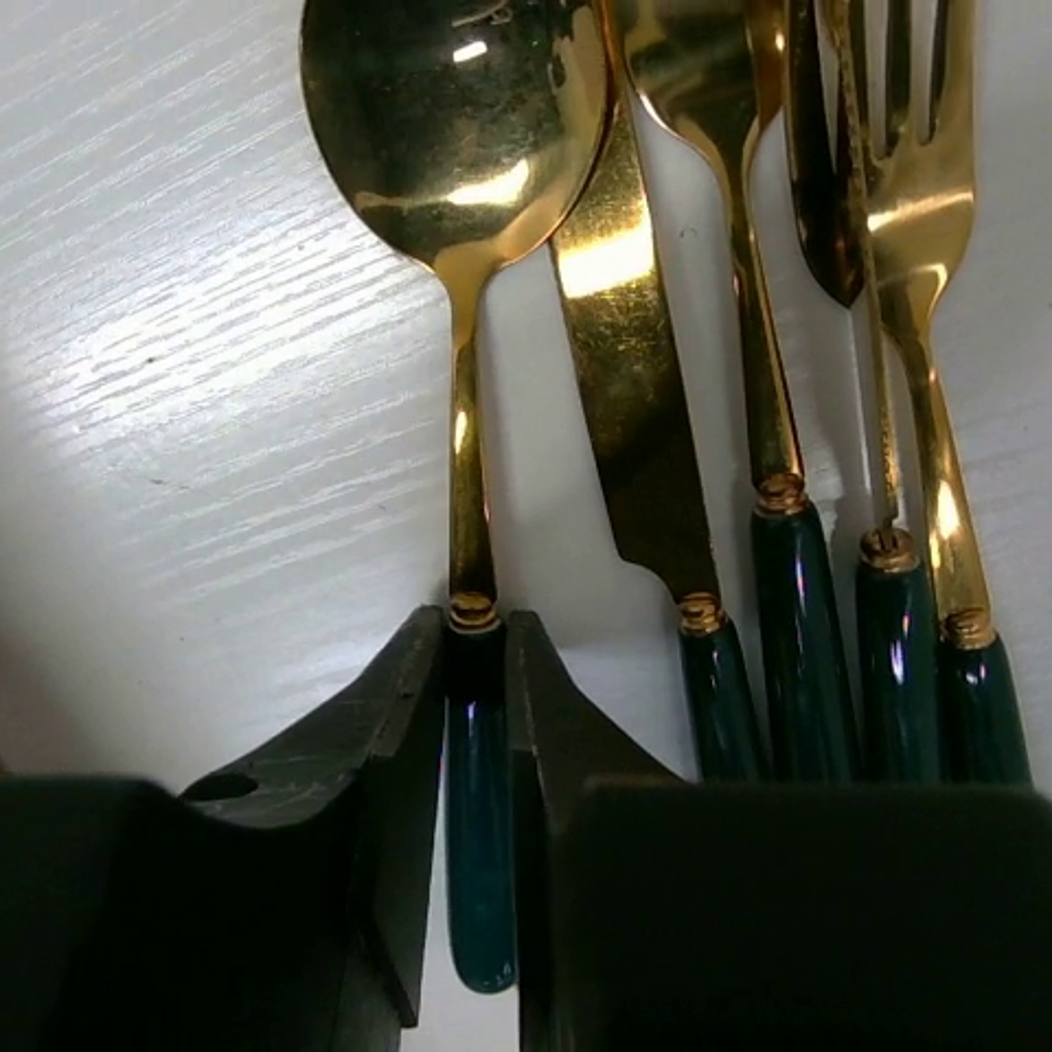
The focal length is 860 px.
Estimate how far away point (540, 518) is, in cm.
14.2
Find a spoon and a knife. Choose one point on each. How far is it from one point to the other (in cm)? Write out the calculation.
Spoon: at (454, 110), depth ≈ 11.3 cm
Knife: at (601, 250), depth ≈ 12.3 cm
Difference in the image plane ≈ 2.6 cm
Depth difference = 12.3 − 11.3 = 1.0 cm
Distance = √(difference in the image plane² + depth difference²) = √(2.6² + 1.0²) = 2.8 cm
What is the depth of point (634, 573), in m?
0.144
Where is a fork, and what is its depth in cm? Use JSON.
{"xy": [921, 191], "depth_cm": 11.5}
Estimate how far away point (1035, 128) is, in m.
0.114
